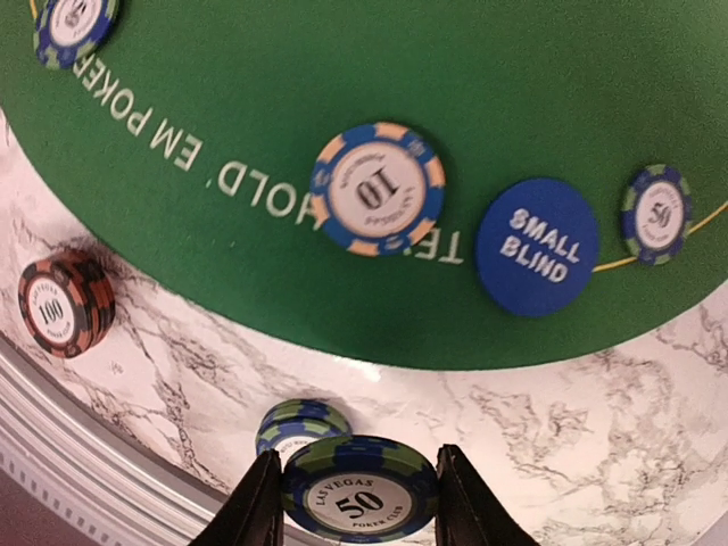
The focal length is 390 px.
the surface at (x=132, y=213) z distance from camera (mm) ... 127
camera depth of the surface at (x=635, y=270) (mm) ... 130
more remote of the surface at (x=116, y=121) and the surface at (x=581, y=346) ... surface at (x=581, y=346)
